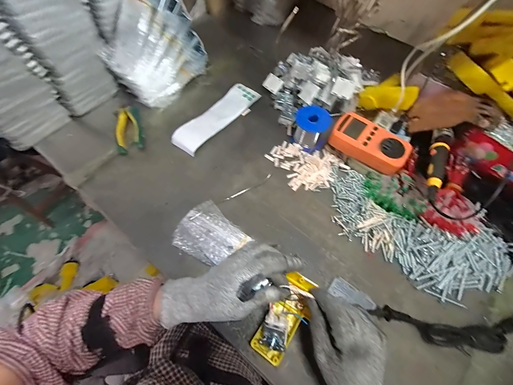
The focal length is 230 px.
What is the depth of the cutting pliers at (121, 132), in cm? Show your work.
Edges: (119, 109), (127, 154)
Physical span across the line of sight ≈ 9.0 cm
Span in pixels = √((127 − 119)² + (154 − 109)²) = 46 px
Distance = focal length × physical span ÷ span in pixels = 230 × 9.0 ÷ 46 = 45.0 cm
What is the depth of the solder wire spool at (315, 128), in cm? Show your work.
Edges: (321, 106), (303, 150)
Physical span across the line of sight ≈ 9.1 cm
Span in pixels = √((321 − 303)² + (150 − 106)²) = 48 px
Distance = focal length × physical span ÷ span in pixels = 230 × 9.1 ÷ 48 = 43.6 cm
